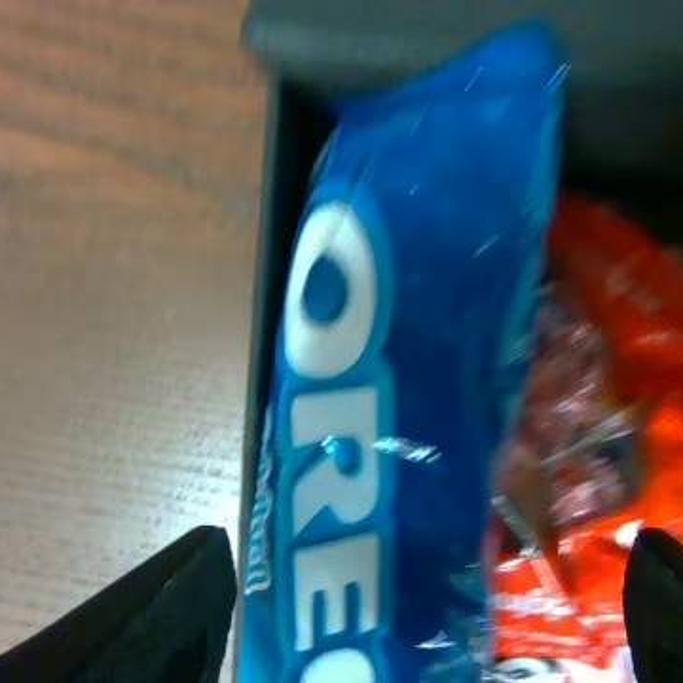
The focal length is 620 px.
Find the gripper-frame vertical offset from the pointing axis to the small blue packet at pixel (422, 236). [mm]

You'd move 44mm up.

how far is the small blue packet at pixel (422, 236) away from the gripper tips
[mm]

Distance is 51mm.

